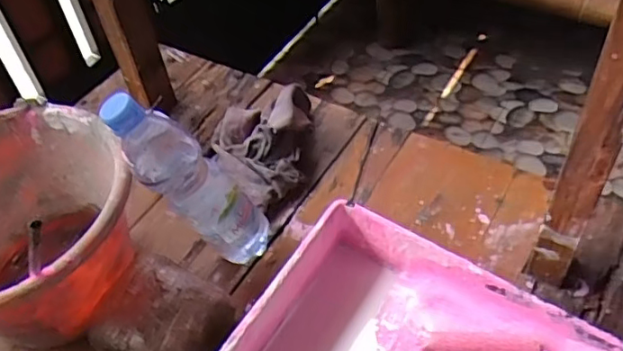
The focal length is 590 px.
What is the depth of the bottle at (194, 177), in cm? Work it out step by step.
Edge pixels: (103, 102), (266, 250)
Actual span ≈ 22.2 cm
Apparent span = √((266 - 103)² + (250 - 102)²) = 220 px
Depth = focal length × actual span / apparent span = 590 × 22.2 / 220 = 59.5 cm
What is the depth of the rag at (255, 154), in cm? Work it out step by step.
Edge pixels: (224, 171), (307, 94)
Actual span ≈ 14.3 cm
Apparent span = √((307 - 224)² + (171 - 94)²) = 113 px
Depth = focal length × actual span / apparent span = 590 × 14.3 / 113 = 74.7 cm
